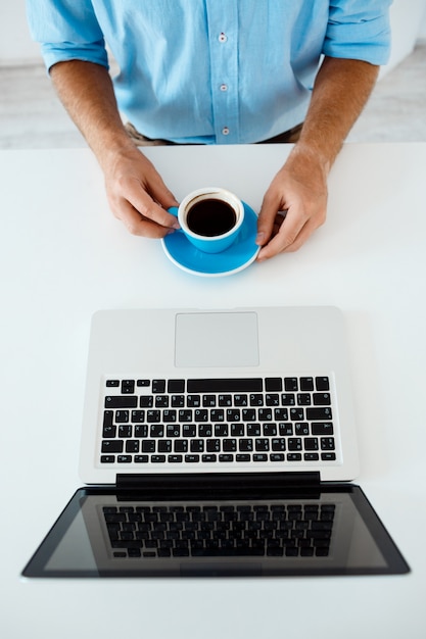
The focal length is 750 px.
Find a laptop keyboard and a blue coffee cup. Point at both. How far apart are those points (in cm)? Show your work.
Laptop keyboard: at (218, 421), depth ≈ 87.1 cm
Blue coffee cup: at (210, 218), depth ≈ 95.8 cm
Gap in the image plane ≈ 24.5 cm
Depth gap = 95.8 - 87.1 = 8.7 cm
Straight-line distance = sqrt(gap in the image plane^2 + depth gap^2) = sqrt(24.5^2 + 8.7^2) = 26.0 cm
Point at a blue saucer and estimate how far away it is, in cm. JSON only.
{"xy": [216, 259], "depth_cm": 96.5}
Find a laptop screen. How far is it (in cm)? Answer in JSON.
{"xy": [219, 534], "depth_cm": 80.8}
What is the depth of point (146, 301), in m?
0.967
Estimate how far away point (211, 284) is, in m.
0.973
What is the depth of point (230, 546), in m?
0.798
